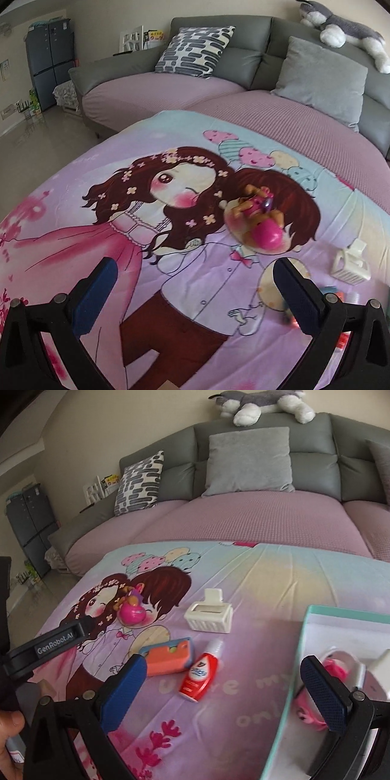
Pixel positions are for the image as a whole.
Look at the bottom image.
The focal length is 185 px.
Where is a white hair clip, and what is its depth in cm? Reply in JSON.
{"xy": [209, 615], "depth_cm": 20.8}
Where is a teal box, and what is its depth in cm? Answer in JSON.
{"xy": [368, 616], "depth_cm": 15.9}
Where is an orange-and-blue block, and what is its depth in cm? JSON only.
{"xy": [168, 655], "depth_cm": 19.3}
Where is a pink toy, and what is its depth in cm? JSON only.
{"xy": [131, 613], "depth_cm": 24.3}
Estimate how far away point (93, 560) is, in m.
0.730
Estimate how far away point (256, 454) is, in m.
0.585
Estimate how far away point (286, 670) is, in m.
0.173
